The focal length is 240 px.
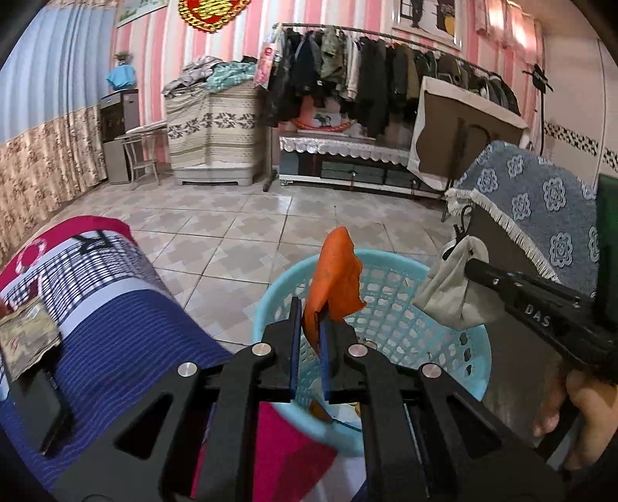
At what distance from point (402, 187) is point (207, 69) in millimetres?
1867

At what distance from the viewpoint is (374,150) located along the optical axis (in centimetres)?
169.4

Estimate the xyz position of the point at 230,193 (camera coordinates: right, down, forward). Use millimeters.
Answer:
(-592, -397, 1708)

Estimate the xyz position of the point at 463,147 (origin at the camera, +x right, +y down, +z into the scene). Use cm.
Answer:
(112.7, -71.4, 136.3)

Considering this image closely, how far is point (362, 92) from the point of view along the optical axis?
52.79 inches

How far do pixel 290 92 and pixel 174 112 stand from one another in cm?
95.2

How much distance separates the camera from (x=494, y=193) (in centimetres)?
53.4

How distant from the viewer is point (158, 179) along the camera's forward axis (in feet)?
6.43

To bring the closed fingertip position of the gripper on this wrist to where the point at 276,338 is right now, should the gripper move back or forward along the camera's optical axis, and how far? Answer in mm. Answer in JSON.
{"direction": "back", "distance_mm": 46}

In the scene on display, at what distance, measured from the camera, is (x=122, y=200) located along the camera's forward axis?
1.58 metres

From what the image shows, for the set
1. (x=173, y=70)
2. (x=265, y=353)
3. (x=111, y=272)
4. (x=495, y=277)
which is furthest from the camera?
(x=173, y=70)

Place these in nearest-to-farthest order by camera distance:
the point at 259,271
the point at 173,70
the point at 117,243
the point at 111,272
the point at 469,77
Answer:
the point at 111,272
the point at 117,243
the point at 259,271
the point at 469,77
the point at 173,70

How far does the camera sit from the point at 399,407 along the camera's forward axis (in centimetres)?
4.7

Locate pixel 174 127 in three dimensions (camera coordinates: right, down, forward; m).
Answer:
(-1.089, -0.960, 1.536)

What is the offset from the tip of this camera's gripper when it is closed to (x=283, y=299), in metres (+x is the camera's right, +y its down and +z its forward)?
(-0.027, 0.023, 0.122)

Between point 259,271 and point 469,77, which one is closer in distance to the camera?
point 259,271

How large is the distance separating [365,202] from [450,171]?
0.70m

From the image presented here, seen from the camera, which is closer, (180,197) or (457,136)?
(457,136)

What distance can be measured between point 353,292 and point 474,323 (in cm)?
14.5

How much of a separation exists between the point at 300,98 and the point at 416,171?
3.539 feet

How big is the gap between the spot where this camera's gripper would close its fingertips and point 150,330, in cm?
15.9

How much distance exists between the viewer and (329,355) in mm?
75

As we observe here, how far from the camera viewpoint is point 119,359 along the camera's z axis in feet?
0.46

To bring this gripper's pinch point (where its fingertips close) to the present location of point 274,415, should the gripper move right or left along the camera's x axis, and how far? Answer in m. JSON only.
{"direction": "left", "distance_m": 0.025}

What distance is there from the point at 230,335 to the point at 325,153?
4.854 feet

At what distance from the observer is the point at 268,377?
0.07 m
